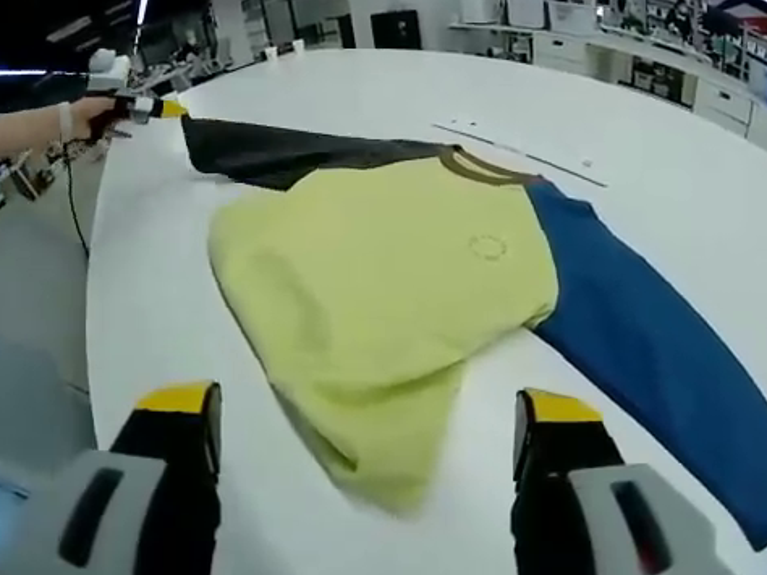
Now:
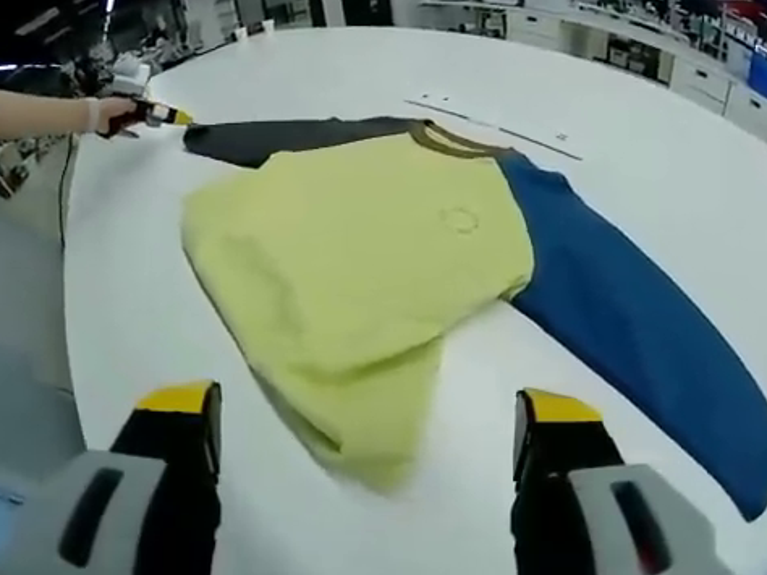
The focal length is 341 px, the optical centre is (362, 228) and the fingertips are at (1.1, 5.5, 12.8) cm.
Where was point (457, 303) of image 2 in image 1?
[480, 328]
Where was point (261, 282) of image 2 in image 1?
[287, 300]
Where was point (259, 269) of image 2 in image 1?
[286, 287]
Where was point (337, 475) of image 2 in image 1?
[352, 495]
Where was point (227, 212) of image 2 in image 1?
[256, 230]
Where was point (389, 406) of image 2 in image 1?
[408, 429]
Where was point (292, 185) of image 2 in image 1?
[324, 206]
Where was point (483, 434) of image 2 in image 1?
[497, 455]
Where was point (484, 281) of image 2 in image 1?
[509, 307]
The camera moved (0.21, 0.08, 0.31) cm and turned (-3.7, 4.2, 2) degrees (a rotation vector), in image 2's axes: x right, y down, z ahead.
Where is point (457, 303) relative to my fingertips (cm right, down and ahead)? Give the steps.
In image 1: (480, 328)
Lens distortion: small
Corrected for the turn = (480, 328) rotated by (3.7, -4.2, -2) degrees = (454, 299)
Parallax in y = 299 - 303 = -4 px, too small to triangulate
Depth by eye: about 21.8 cm
Right of the camera: about 6.3 cm
Down from the camera: about 5.0 cm
From the fingertips = (right, down, depth) - fingertips = (6.3, 5.0, 21.8) - (1.1, 5.5, 12.8) = (5.2, -0.5, 9.0) cm
Would the fingertips close on that exact spot? no
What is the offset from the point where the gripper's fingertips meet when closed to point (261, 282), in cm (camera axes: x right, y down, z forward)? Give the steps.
In image 1: (287, 300)
Lens distortion: small
Corrected for the turn = (287, 300) rotated by (3.7, -4.2, -2) degrees = (264, 281)
Parallax in x = 264 - 261 = 3 px, too small to triangulate
Depth by eye: about 25.3 cm
Right of the camera: about -7.8 cm
Down from the camera: about 4.2 cm
From the fingertips = (right, down, depth) - fingertips = (-7.8, 4.2, 25.3) - (1.1, 5.5, 12.8) = (-8.9, -1.3, 12.5) cm
Would the fingertips close on that exact spot? no
